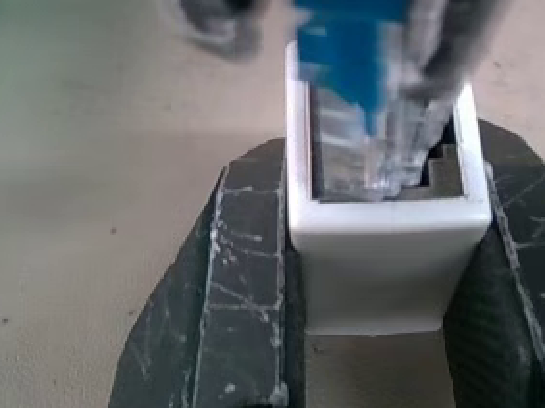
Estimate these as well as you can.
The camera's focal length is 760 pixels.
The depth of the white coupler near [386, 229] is 71mm.
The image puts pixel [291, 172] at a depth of 75mm.
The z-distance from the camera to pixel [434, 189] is 73mm.
